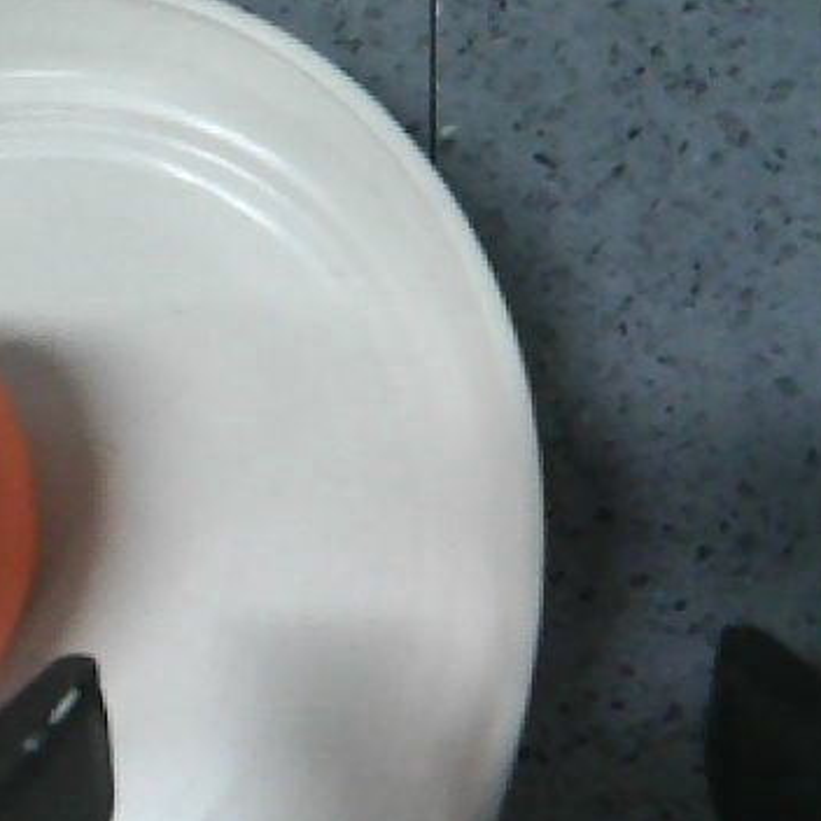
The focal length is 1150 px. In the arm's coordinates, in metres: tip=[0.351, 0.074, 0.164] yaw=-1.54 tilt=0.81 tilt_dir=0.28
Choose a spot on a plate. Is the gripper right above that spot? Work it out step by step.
Plate: at (227, 295)
Going straight down, the gripper lands at: (469, 754)
Gap right in the picture ~ -0.041 m
Gap up in the picture ~ 0.076 m
Picture right, in the arm's axes = (cos(yaw), sin(yaw)) = (cos(-1.54), sin(-1.54)) = (0.031, -1.000)
Picture up, in the arm's axes = (-sin(yaw), cos(yaw)) = (1.000, 0.031)
Move = gap right * picture right + gap up * picture up = -0.041 * (0.031, -1.000) + 0.076 * (1.000, 0.031) = (0.075, 0.043) m
Target = tip + move = (0.351, 0.074) + (0.075, 0.043) = (0.426, 0.117) m
Length of the move = sqrt(0.075**2 + 0.043**2) = 0.086 m
Lined up (within 0.02 m)? 0.086 >= 0.02, so no
